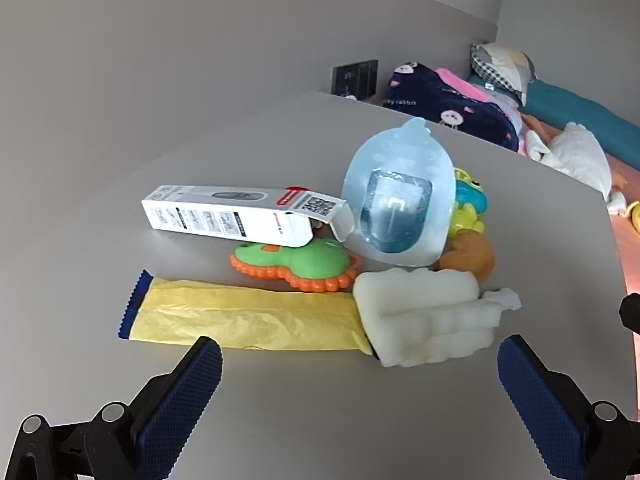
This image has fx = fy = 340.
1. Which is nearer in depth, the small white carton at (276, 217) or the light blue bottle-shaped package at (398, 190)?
The small white carton is closest.
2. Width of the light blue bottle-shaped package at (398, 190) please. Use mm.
About 79 mm, judging by the image.
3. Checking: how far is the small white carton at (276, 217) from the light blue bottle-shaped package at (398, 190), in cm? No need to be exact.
Best guess: 9 cm.
